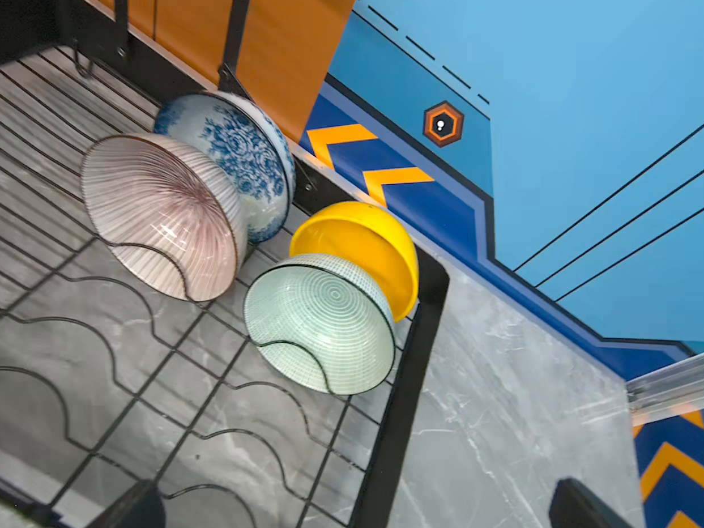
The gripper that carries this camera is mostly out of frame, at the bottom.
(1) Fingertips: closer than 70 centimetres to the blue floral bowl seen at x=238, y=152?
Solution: Yes.
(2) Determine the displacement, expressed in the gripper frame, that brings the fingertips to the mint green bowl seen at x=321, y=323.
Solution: 3.1 centimetres left; 8.1 centimetres down; 20.0 centimetres forward.
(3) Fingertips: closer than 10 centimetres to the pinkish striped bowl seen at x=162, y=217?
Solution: No.
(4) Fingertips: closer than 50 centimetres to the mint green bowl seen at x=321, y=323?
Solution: Yes.
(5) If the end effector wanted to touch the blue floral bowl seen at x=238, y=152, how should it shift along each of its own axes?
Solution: 10.5 centimetres left; 3.1 centimetres up; 28.7 centimetres forward.
